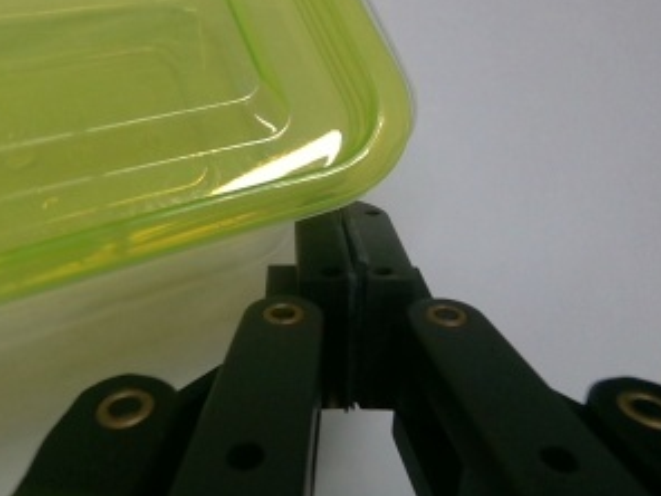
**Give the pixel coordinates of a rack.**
no rack visible

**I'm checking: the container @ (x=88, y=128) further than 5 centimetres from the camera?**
yes

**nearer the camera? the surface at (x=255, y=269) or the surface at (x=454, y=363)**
the surface at (x=454, y=363)

